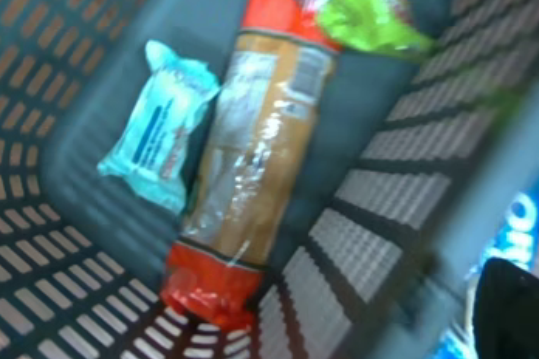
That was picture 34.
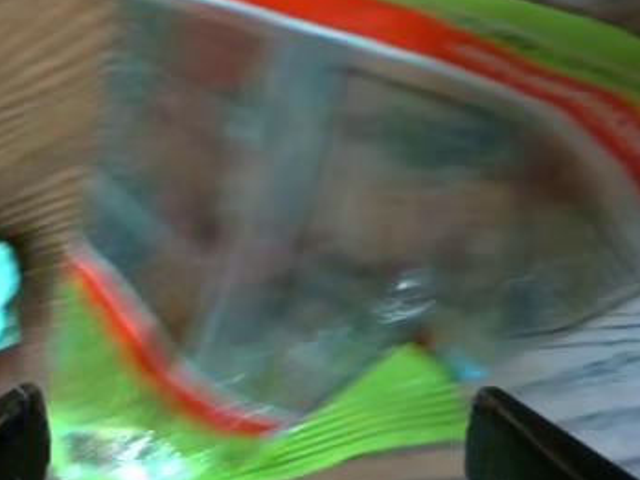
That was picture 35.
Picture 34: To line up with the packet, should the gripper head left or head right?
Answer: Left
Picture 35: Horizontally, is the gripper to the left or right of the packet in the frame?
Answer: Left
